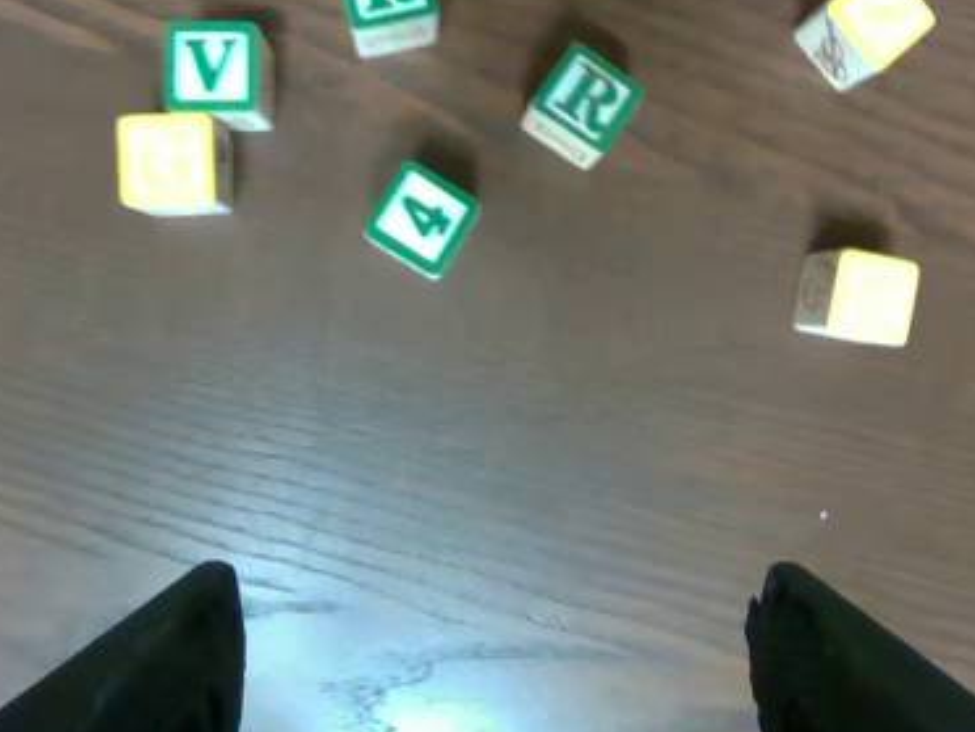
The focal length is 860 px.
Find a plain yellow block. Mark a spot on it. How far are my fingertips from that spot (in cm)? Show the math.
Where the fingertips would meet: pixel (482, 612), depth ~ 9.5 cm
Plain yellow block: pixel (860, 284), depth ~ 29.9 cm
Ahead = object depth - fingertip depth = 29.9 - 9.5 = 20.4 cm
Right of the fingertips ~ 13.1 cm
Down from the fingertips ~ -4.3 cm
Straight-line distance = sqrt(ahead**2 + right**2 + down**2) = sqrt(20.4**2 + 13.1**2 + (-4.3)**2) = 24.6 cm
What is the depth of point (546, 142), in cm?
31.5
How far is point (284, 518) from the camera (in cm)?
31.3
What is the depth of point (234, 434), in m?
0.312
